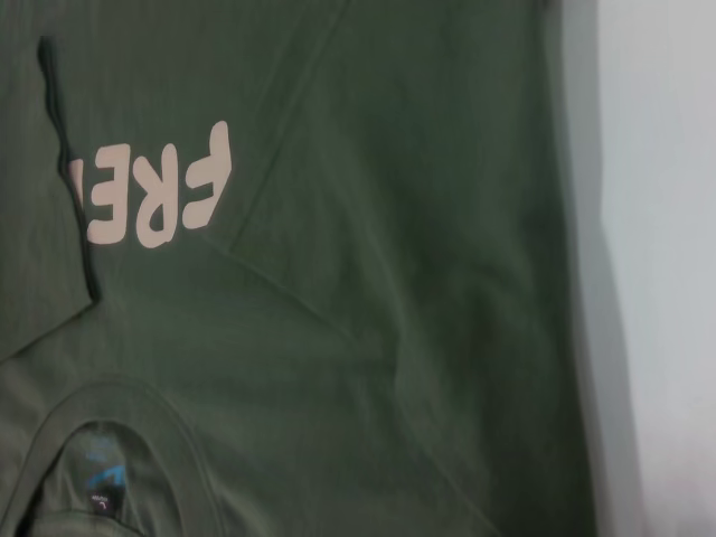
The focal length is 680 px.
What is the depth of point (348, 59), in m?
0.271
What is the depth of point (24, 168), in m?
0.412
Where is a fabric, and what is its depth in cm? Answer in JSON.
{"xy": [284, 279], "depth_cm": 28.0}
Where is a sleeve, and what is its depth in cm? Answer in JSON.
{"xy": [46, 291], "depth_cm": 38.6}
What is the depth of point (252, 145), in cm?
29.9
